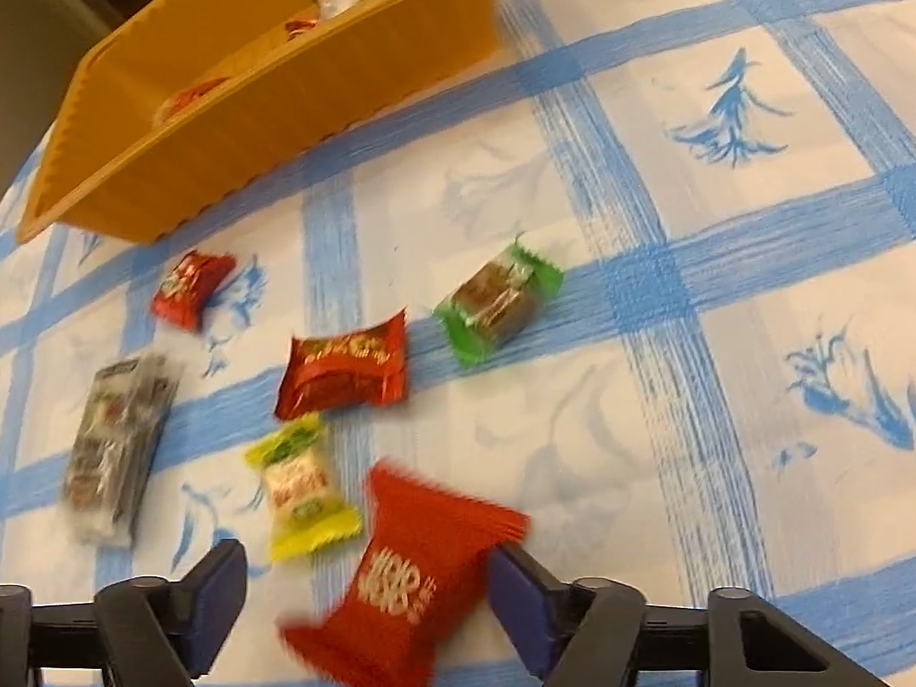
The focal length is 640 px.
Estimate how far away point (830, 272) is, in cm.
15.5
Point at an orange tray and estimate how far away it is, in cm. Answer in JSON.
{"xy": [119, 175], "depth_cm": 27.0}
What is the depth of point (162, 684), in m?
0.067
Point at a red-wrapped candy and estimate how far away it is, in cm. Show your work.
Position in the image: (185, 290)
Endpoints: (170, 322), (210, 255)
Span in the image = sqrt((210 - 170)**2 + (322 - 255)**2) = 78 px
Real span ~ 3.6 cm
Depth = focal length * real span / span in the image = 640 * 3.6 / 78 = 29.5 cm
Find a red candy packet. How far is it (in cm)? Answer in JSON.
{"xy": [421, 570], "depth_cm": 16.3}
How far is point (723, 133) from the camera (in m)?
0.191
